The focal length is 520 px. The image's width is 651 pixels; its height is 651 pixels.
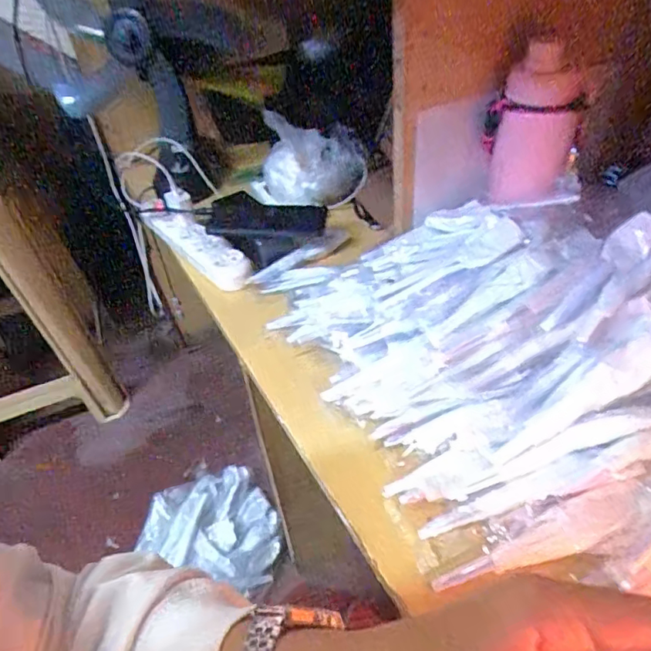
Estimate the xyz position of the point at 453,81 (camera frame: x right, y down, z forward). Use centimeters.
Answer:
(12.4, -23.5, 50.0)

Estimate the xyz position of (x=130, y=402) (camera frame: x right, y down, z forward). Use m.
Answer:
(-0.491, 0.194, 1.308)

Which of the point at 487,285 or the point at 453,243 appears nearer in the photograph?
the point at 487,285

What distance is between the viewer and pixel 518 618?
178 mm

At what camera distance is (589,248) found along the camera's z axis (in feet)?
1.58

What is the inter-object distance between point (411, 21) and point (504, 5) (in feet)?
0.28

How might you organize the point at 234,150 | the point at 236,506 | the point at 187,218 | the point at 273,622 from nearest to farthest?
the point at 273,622, the point at 187,218, the point at 236,506, the point at 234,150

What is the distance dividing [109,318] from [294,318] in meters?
0.83

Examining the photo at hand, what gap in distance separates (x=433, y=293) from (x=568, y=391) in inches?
6.04

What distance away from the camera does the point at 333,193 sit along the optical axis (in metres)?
0.81

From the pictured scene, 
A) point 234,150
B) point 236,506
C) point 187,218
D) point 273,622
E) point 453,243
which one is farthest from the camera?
point 234,150

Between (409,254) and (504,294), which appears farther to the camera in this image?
(409,254)

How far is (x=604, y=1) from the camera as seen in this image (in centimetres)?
45.3

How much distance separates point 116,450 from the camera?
1.26m

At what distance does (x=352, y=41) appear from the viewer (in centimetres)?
92.6

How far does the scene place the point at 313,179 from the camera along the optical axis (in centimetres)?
78.6

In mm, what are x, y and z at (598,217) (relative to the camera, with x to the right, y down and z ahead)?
(265, -105, 502)

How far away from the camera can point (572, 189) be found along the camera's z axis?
530mm

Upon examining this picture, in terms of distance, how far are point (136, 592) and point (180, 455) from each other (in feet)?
3.41

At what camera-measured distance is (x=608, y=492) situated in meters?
0.38

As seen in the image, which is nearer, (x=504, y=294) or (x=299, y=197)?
(x=504, y=294)

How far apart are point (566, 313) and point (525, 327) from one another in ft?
0.11
